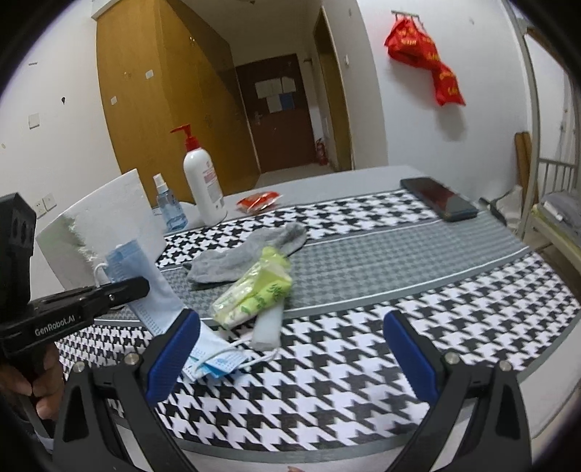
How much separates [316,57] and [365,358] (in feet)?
10.63

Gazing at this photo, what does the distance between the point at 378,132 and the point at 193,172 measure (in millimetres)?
1279

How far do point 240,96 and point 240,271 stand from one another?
12.732 feet

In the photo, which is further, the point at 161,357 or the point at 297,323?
the point at 297,323

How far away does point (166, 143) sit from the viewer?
1210mm

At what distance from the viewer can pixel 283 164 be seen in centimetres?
377.0

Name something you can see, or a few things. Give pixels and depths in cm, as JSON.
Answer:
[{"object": "tabletop", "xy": [363, 363], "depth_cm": 14.3}, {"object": "white foam strip", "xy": [268, 327], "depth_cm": 18.0}]

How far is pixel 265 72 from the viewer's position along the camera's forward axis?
284.7cm

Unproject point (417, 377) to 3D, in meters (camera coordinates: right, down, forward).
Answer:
(0.050, 0.051, 0.066)

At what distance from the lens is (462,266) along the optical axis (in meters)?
0.19

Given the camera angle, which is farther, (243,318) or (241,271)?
(241,271)

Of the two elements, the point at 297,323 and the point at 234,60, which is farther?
the point at 234,60

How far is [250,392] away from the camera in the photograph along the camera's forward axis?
0.14 m

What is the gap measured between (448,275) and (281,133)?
3843 millimetres

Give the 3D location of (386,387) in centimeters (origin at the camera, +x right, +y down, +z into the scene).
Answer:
(6.6, 9.7, 12.1)

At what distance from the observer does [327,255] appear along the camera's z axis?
0.26 meters

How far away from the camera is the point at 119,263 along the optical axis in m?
0.15

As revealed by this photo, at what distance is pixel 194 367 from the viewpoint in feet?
0.47
